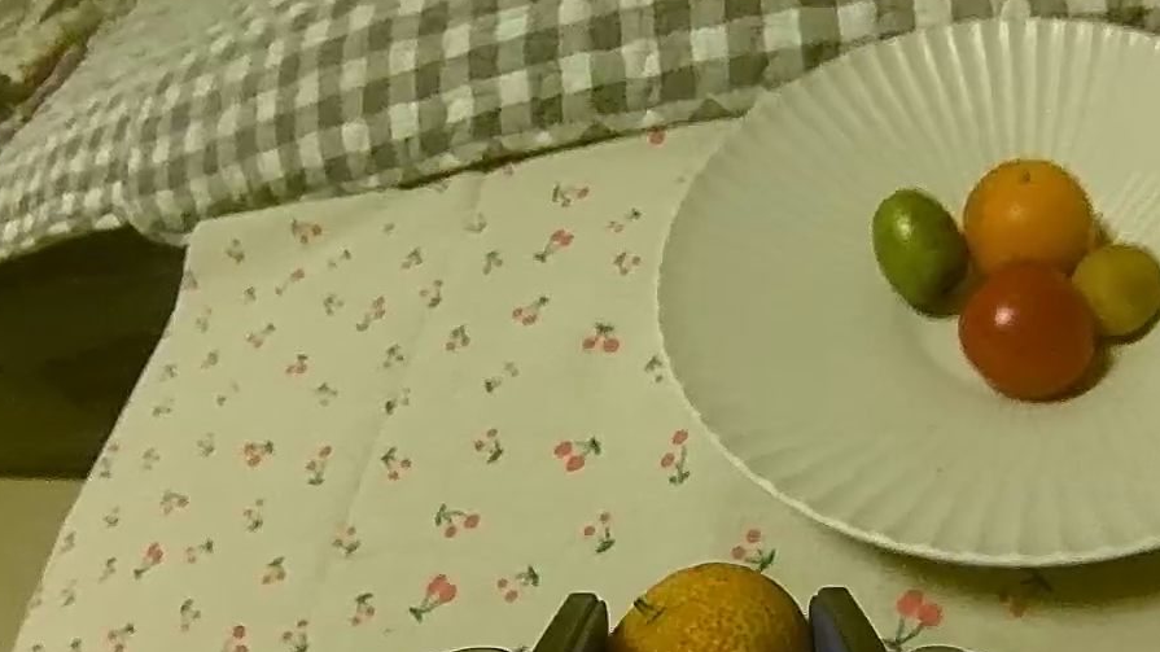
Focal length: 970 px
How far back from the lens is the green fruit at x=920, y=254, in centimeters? about 28.2 centimetres
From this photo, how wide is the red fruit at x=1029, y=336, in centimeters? about 3.6 centimetres
